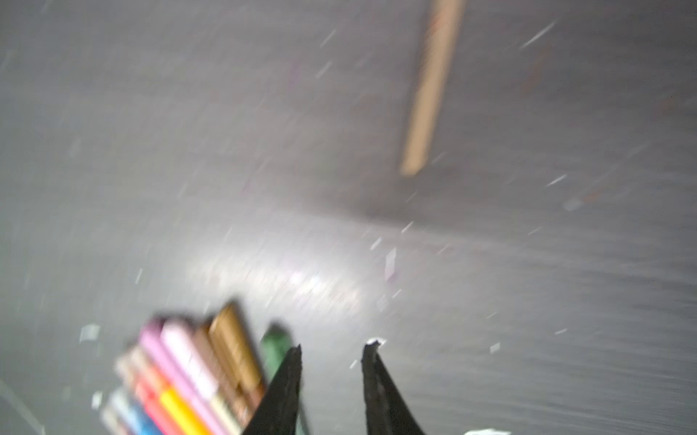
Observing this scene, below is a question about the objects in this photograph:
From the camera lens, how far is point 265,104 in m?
0.139

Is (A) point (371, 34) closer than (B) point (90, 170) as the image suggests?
Yes

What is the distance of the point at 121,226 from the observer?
161 mm

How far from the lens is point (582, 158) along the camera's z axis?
0.137 meters

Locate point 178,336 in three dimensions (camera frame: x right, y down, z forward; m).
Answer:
(-0.105, 0.074, 0.165)

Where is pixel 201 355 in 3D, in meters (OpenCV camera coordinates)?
(-0.091, 0.088, 0.169)

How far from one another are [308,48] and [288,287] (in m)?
0.134

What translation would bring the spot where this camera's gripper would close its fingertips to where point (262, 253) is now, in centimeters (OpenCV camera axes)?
(-4.6, -2.9, 6.6)

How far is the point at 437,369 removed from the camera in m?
0.174

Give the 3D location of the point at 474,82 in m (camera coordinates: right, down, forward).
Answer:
(0.075, -0.069, 0.130)

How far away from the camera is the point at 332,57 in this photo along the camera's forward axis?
13.1 cm

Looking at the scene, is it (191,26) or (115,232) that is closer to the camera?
(191,26)

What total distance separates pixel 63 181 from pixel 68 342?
119 millimetres

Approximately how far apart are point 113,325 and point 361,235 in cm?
19.3

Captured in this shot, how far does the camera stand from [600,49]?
124mm

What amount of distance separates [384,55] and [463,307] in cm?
15.2

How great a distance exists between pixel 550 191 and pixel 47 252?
327 millimetres

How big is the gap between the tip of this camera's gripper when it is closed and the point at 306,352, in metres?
0.093

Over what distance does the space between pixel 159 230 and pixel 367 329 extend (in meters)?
0.152

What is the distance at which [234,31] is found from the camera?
5.15 inches

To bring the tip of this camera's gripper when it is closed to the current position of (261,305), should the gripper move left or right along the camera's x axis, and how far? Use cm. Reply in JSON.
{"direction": "left", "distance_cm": 4.9}

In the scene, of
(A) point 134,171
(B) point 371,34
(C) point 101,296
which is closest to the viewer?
(B) point 371,34

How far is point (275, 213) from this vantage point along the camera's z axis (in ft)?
0.503

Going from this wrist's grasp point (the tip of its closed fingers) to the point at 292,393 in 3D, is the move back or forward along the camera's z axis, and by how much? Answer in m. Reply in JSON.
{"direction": "back", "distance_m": 0.019}

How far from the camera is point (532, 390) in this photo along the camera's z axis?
17.4cm

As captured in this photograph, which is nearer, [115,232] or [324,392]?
[115,232]

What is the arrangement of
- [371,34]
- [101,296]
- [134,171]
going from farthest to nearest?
[101,296] → [134,171] → [371,34]
